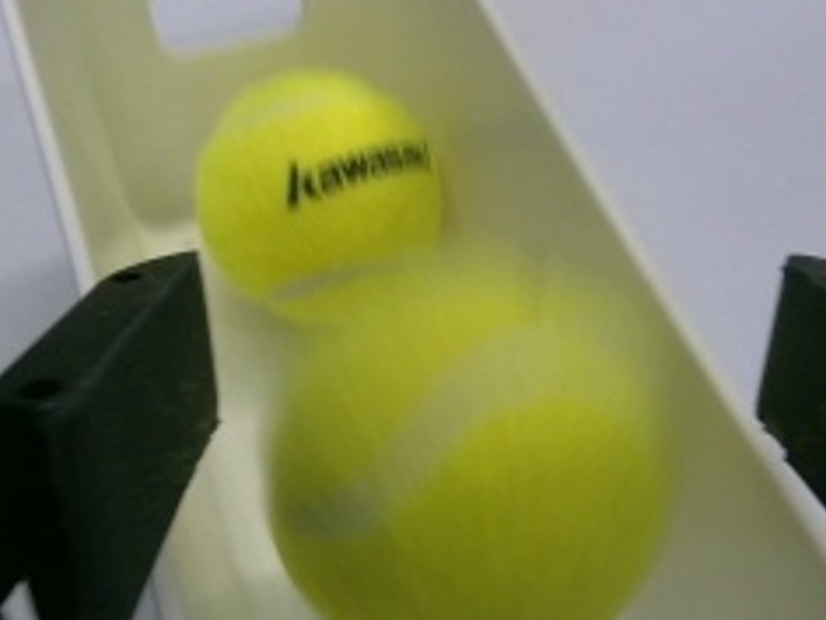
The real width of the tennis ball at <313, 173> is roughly 6.1 centimetres.
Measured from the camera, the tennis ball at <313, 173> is 18.1 centimetres away.
